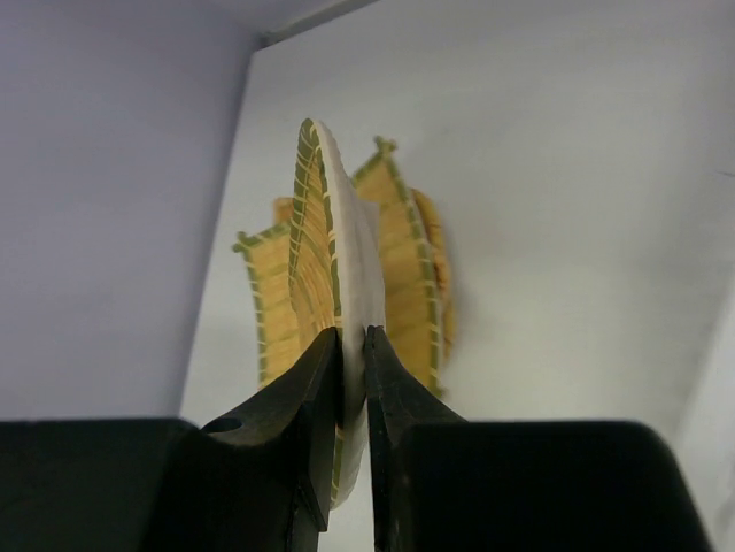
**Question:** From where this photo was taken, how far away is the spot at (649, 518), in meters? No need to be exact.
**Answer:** 0.03 m

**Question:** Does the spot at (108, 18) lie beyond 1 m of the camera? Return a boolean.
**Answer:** False

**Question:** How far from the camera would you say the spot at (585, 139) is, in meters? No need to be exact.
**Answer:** 0.35 m

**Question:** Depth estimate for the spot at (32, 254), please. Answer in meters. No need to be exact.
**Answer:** 0.56 m

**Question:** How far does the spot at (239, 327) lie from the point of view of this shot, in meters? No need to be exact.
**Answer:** 0.62 m

